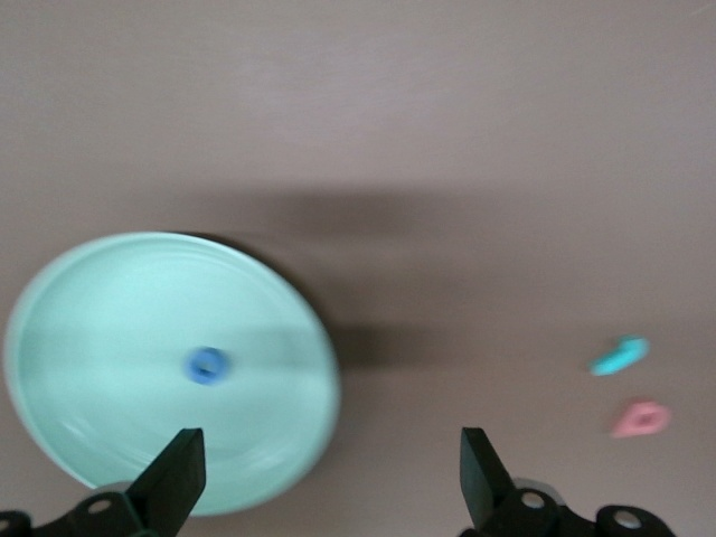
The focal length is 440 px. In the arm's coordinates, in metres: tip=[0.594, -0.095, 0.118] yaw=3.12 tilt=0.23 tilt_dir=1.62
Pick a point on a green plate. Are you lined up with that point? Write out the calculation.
Green plate: at (78, 337)
Spot straight below the gripper: (342, 306)
Offset right in the picture ≈ -0.171 m
Offset up in the picture ≈ -0.014 m
Picture right, in the arm's axes = (cos(yaw), sin(yaw)) = (cos(3.12), sin(3.12)) = (-1.000, 0.022)
Picture up, in the arm's axes = (-sin(yaw), cos(yaw)) = (-0.022, -1.000)
Move = offset right × picture right + offset up × picture up = -0.171 × (-1.000, 0.022) + (-0.014) × (-0.022, -1.000) = (0.171, 0.010) m
Goal = tip + move = (0.594, -0.095) + (0.171, 0.010) = (0.765, -0.085) m
Distance to move = √(0.171² + 0.010²) = 0.171 m
Lined up (within 0.02 m)? 0.171 ≥ 0.02, so no
